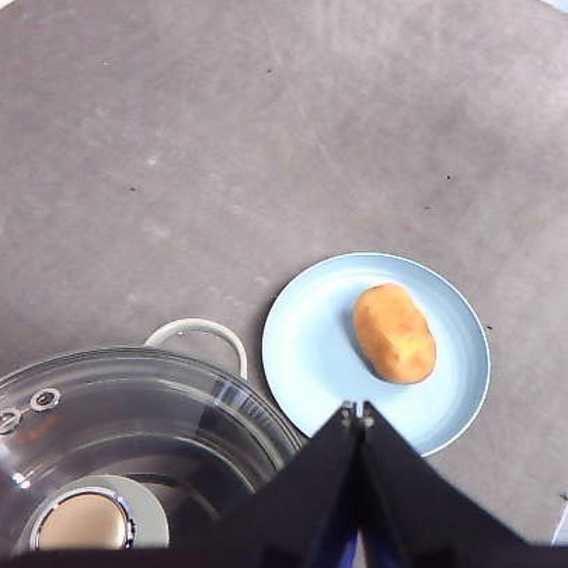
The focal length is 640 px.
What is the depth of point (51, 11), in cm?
73.6
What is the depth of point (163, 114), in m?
0.680
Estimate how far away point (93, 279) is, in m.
0.570
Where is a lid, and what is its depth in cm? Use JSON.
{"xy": [124, 446], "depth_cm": 42.7}
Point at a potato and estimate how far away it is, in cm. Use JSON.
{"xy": [397, 342], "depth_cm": 51.7}
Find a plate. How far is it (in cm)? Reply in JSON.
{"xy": [316, 369], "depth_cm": 55.0}
